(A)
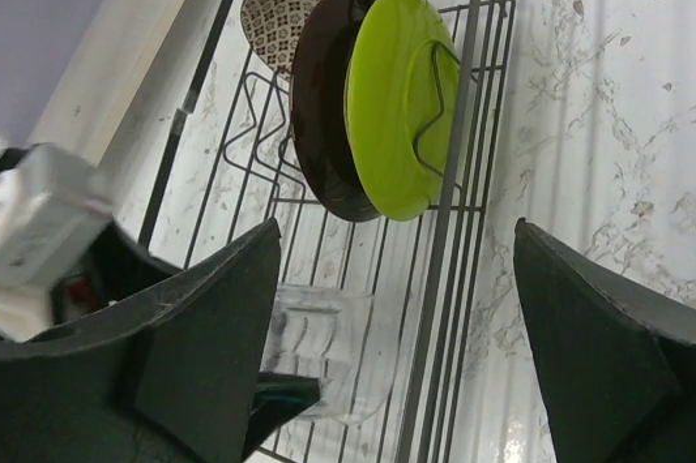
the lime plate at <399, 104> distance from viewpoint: 11.3 inches
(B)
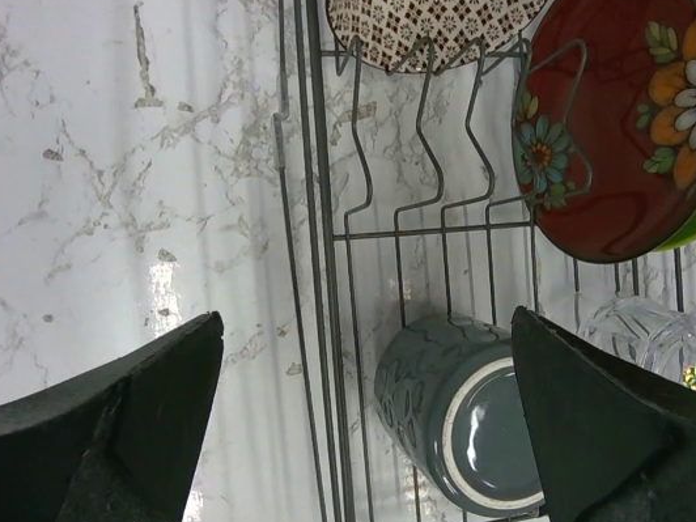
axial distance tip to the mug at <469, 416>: 0.4 inches
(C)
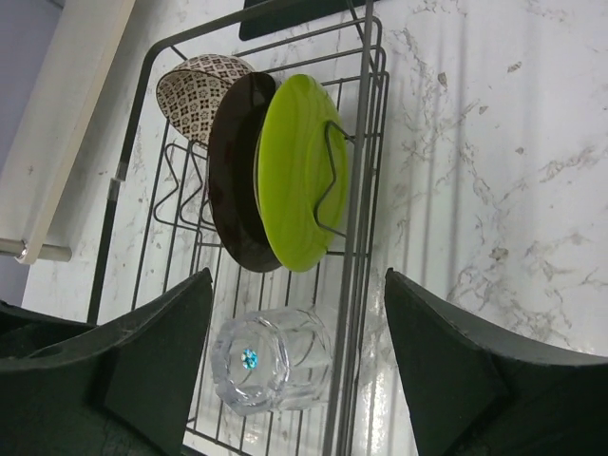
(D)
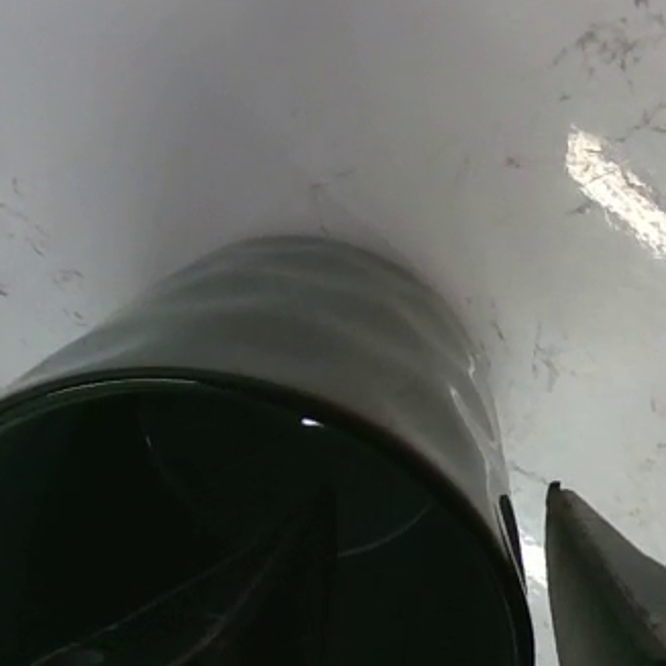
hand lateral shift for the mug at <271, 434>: 1.5 inches left
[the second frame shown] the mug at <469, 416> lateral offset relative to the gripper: 1.8 inches right
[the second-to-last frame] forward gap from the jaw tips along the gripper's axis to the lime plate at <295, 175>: 4.0 inches
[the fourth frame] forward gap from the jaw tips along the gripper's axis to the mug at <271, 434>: 1.3 inches
